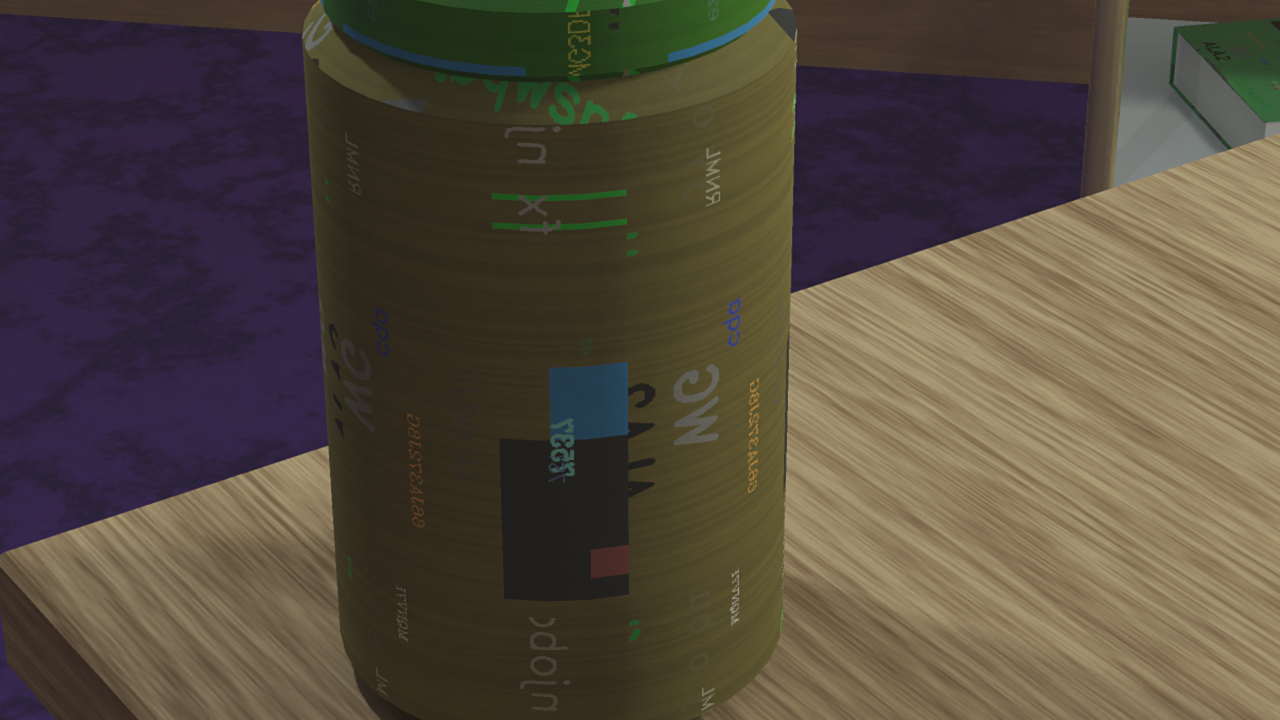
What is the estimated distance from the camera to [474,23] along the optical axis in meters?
0.466

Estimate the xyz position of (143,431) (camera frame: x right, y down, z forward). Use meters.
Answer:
(-0.413, 0.060, 2.423)

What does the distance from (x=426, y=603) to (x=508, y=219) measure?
0.081 meters

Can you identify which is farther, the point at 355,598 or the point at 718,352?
the point at 355,598

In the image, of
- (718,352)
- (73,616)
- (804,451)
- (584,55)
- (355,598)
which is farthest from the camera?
(804,451)

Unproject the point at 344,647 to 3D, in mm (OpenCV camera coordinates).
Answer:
(-56, 55, 555)

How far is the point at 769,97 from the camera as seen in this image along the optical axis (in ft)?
1.610

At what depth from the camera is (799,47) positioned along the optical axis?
3086mm

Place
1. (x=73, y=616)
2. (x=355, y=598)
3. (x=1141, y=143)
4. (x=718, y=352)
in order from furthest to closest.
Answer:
(x=1141, y=143)
(x=73, y=616)
(x=355, y=598)
(x=718, y=352)

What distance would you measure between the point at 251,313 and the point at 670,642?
6.935ft

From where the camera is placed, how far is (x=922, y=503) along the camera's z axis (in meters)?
0.613

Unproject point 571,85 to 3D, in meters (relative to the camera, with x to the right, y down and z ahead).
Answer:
(-0.011, -0.044, 0.471)

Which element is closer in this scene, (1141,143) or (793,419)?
(793,419)

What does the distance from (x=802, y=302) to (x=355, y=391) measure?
201 millimetres

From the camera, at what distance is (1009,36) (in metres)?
3.039

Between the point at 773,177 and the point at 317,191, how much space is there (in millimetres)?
79

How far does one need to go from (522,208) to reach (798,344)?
0.206m

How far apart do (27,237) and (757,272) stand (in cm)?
231.8

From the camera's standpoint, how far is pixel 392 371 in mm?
502

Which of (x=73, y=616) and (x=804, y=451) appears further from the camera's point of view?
(x=804, y=451)

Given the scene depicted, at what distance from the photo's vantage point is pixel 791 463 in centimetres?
62.7

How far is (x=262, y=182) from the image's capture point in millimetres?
2846

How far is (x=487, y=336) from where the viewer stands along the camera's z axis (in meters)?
0.489
